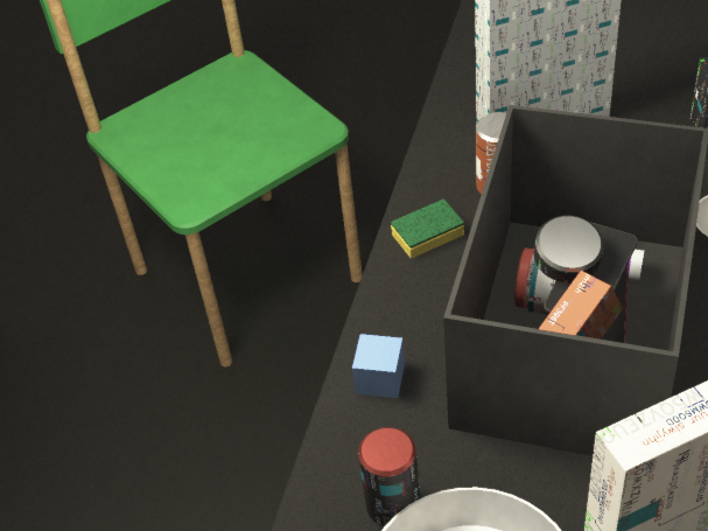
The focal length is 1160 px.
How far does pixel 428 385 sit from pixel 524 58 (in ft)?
1.68

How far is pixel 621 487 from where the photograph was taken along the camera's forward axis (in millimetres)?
1112

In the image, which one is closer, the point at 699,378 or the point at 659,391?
the point at 659,391

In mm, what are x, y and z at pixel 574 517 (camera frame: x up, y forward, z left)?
(-299, 1381, -262)

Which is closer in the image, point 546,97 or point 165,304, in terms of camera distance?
point 546,97

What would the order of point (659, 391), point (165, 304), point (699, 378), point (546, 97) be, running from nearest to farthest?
point (659, 391) → point (699, 378) → point (546, 97) → point (165, 304)

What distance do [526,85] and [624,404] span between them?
587 millimetres

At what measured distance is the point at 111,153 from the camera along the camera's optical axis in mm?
2476

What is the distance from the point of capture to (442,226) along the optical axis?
5.528ft

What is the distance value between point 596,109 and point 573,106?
0.04 m

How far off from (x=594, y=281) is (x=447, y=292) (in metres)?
0.29

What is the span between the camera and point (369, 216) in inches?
115.53

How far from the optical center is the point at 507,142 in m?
1.56

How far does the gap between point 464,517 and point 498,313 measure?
1.076 feet

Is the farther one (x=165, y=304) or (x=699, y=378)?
(x=165, y=304)

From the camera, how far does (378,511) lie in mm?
1368

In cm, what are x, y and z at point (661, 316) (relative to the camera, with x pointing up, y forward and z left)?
(-6.9, 157.1, -41.6)

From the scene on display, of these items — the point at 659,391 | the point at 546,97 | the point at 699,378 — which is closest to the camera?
the point at 659,391

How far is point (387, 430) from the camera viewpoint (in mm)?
1341

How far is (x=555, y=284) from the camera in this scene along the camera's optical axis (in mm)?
1478

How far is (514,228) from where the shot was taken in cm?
170.6

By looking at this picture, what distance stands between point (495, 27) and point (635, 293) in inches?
16.57

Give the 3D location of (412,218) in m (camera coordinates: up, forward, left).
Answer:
(0.068, 1.701, -0.085)
